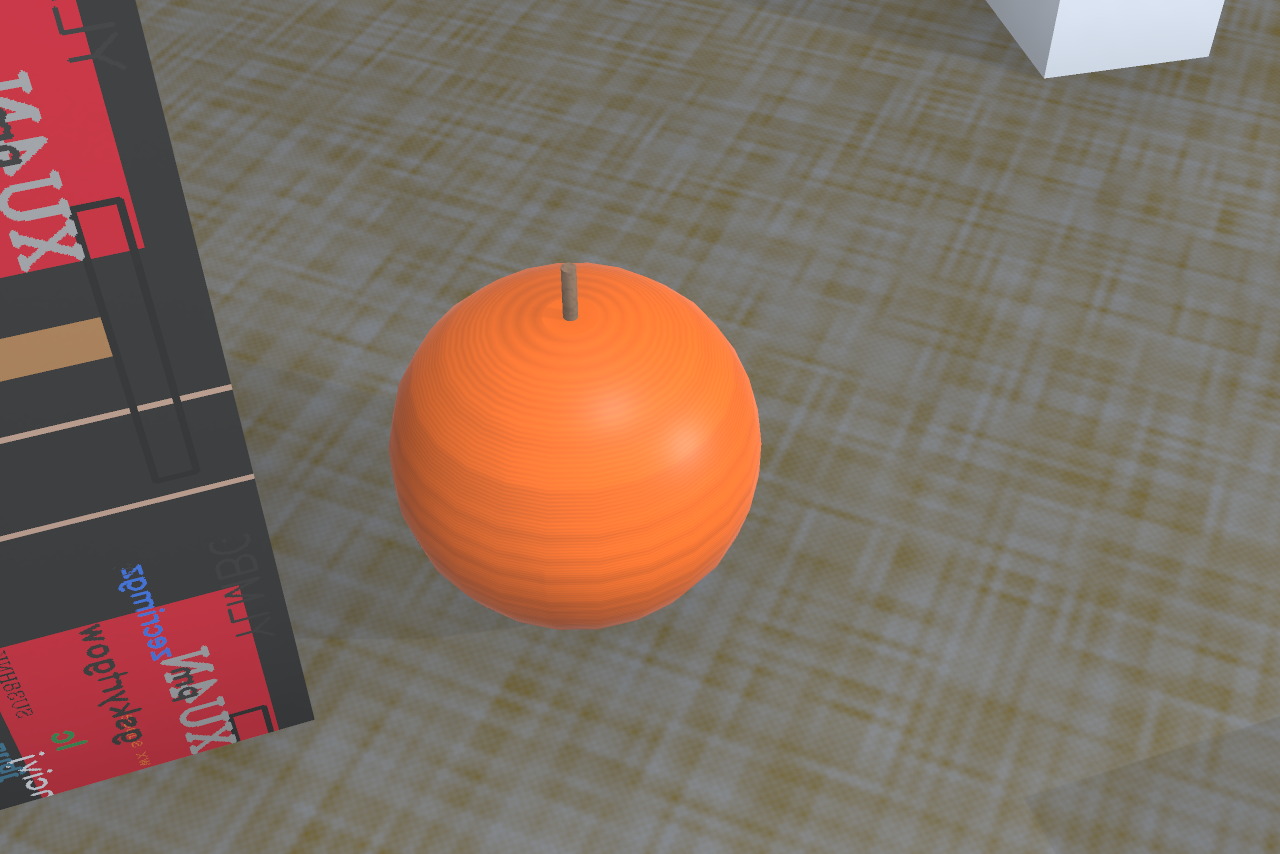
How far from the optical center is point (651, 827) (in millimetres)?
261

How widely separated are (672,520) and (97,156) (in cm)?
10.7

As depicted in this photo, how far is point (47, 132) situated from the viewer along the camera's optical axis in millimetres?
185

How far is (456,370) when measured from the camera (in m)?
0.258

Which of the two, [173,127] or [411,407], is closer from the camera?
[411,407]

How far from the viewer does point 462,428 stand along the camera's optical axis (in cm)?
25.4

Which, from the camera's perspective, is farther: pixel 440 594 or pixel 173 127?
pixel 173 127

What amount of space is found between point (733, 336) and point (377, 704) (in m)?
0.117

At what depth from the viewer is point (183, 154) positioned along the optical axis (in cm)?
39.4

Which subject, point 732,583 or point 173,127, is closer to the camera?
point 732,583

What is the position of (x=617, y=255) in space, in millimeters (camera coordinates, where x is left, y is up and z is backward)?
(5, 39, -366)

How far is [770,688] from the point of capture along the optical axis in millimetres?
280

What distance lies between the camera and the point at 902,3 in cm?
44.5

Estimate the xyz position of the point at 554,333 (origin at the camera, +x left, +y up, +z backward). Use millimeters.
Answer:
(14, 15, -257)

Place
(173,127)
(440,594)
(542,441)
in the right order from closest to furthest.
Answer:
(542,441) < (440,594) < (173,127)

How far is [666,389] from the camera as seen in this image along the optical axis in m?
0.255

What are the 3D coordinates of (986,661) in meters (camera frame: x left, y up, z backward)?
(-0.062, -0.042, -0.285)

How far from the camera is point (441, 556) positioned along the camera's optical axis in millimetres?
266

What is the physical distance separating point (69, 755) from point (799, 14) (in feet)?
0.925

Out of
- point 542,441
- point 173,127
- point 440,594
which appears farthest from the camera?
point 173,127

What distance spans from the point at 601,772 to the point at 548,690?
0.063 feet

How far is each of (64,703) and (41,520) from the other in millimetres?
41

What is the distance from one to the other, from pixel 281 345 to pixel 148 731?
10.7 centimetres
